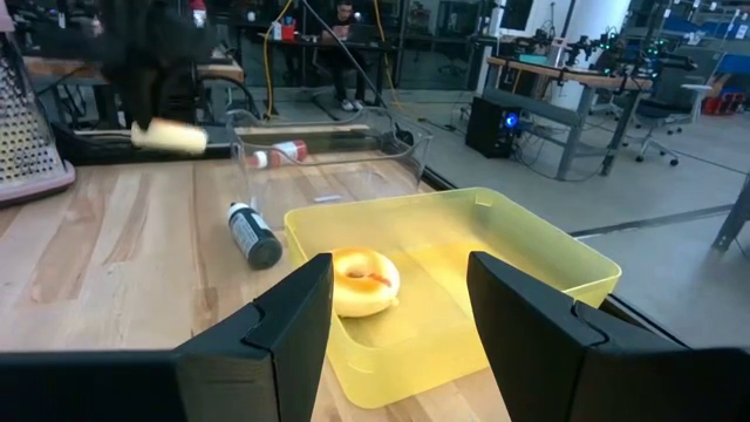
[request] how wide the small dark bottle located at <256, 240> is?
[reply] about 4 centimeters
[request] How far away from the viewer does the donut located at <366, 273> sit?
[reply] about 36 centimeters
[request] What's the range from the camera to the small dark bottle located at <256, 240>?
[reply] about 37 centimeters
